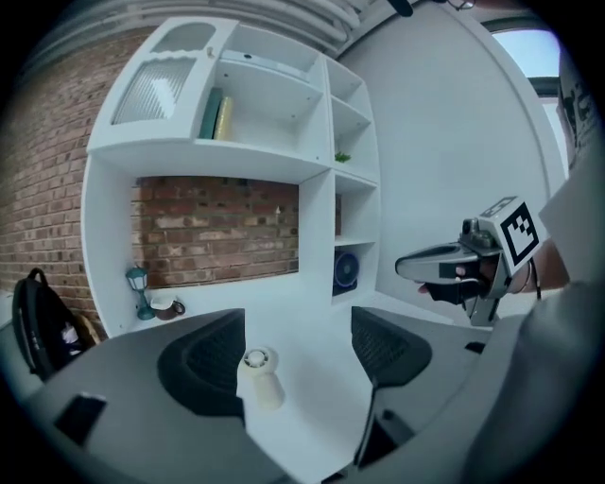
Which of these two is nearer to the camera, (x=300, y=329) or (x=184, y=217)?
(x=300, y=329)

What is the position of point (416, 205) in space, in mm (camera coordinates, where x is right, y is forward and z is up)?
(593, 626, 181)

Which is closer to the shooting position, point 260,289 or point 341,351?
point 341,351

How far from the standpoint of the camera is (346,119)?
22.39 inches

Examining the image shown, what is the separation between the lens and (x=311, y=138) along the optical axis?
52.0 centimetres

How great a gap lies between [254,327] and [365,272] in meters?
0.553

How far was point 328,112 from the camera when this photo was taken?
43.6cm

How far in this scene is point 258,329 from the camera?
40.7cm

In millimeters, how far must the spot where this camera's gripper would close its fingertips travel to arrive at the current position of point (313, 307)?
493

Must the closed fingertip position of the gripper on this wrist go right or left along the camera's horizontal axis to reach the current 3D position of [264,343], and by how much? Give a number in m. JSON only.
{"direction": "left", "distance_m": 0.119}

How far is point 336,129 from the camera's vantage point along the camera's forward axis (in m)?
0.652

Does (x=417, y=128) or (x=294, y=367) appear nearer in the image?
(x=294, y=367)

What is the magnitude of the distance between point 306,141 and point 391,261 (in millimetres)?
773

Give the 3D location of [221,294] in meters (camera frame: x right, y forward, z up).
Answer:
(-0.338, 0.528, -0.226)

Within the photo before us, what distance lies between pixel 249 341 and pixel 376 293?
0.592m

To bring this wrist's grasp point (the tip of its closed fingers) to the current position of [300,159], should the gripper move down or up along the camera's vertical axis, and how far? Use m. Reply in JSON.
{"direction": "up", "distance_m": 0.298}

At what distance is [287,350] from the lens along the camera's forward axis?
33.5 cm

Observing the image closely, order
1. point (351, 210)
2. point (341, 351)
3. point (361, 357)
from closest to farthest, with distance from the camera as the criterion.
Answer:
point (361, 357), point (341, 351), point (351, 210)

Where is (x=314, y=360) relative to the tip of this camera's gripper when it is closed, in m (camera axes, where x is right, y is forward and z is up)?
(0.021, 0.193, -0.256)

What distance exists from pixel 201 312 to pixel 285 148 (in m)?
0.818

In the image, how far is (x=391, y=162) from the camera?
27.80 inches

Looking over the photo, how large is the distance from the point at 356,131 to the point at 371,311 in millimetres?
896

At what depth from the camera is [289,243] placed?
0.773m

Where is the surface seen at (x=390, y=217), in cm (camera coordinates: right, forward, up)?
(50.8, 74.9, 12.9)

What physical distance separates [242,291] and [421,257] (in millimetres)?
621

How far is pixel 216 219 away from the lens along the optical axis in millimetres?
576

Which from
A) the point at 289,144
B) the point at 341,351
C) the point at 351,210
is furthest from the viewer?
the point at 351,210
